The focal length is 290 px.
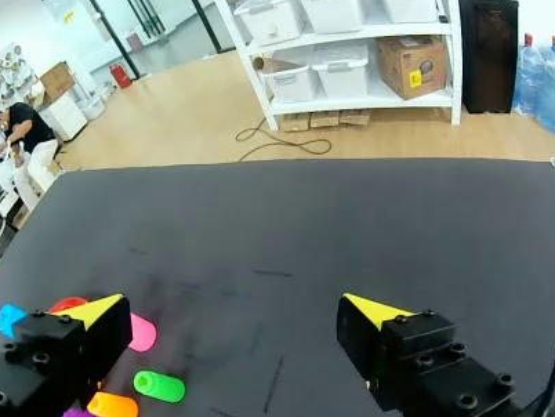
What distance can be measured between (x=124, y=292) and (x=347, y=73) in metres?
1.36

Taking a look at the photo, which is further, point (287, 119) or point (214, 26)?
point (214, 26)

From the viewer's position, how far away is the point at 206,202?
43.6 centimetres

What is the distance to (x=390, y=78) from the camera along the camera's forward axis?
1.34m

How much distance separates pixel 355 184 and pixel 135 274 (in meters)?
0.33

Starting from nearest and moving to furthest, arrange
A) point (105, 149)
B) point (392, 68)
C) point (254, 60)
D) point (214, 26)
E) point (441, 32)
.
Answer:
1. point (441, 32)
2. point (392, 68)
3. point (254, 60)
4. point (105, 149)
5. point (214, 26)

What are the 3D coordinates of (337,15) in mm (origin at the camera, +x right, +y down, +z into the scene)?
(285, -828, 1052)

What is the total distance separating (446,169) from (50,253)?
29.15 inches

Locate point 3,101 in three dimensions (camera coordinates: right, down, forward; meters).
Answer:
(-3.478, -1.373, 2.302)

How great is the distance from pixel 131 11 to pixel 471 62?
12.241 ft

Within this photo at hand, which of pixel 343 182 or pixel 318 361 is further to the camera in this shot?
pixel 343 182

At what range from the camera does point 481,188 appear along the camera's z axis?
0.996 ft

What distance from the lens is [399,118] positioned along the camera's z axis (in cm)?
145.9

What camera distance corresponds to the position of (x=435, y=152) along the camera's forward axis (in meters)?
1.24

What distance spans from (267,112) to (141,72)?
2999 millimetres

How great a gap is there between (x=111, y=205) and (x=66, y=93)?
3687 mm

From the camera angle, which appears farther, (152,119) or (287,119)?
(152,119)

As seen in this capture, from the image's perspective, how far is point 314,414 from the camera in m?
0.21

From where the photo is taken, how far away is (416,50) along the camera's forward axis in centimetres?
110.6

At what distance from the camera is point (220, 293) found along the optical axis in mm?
328

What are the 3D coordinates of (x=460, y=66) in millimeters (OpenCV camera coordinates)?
(904, -659, 1082)

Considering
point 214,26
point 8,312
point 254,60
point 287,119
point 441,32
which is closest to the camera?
point 8,312

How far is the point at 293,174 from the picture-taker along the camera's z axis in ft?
1.37
